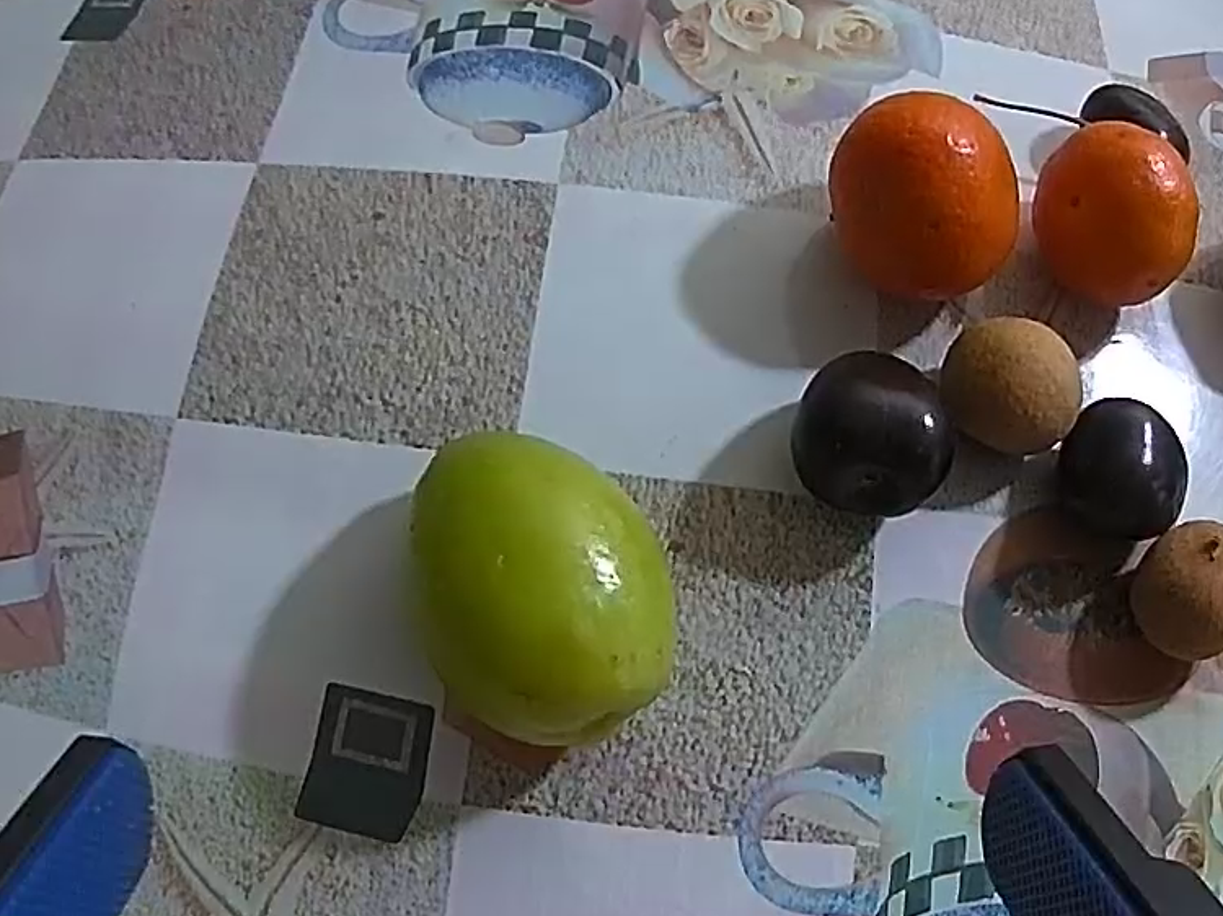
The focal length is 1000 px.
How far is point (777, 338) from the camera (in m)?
0.189
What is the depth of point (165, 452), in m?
0.183
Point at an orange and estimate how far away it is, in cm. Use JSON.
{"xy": [927, 198], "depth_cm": 16.3}
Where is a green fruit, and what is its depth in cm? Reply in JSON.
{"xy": [545, 602], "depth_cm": 13.7}
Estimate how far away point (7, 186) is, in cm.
20.9
